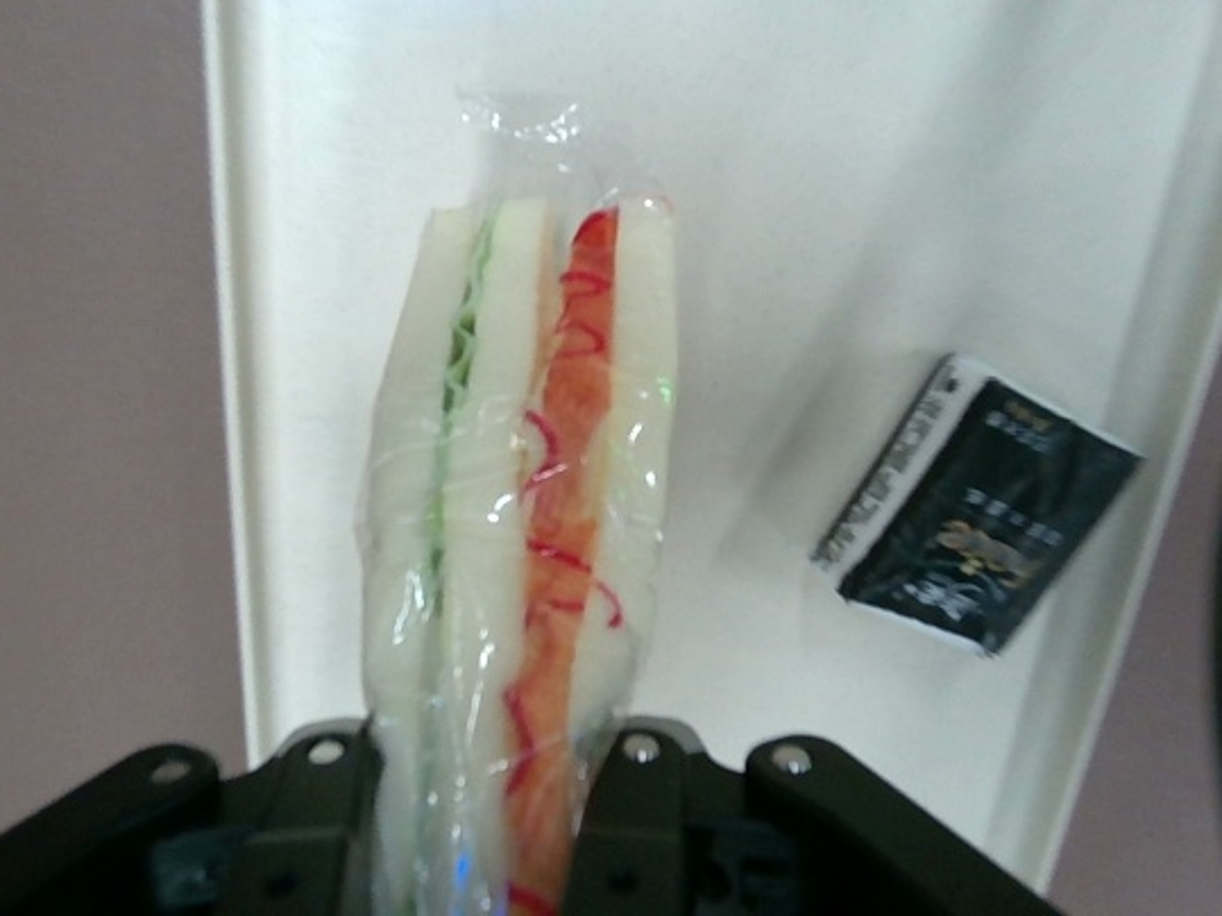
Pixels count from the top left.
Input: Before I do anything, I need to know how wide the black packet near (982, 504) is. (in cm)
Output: About 5.6 centimetres.
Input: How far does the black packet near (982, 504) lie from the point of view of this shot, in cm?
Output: The black packet near (982, 504) sits about 22.6 centimetres away.
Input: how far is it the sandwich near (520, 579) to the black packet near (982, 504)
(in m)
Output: I get 0.152 metres.
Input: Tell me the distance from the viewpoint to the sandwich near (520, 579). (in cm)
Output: 12.7 centimetres or so.
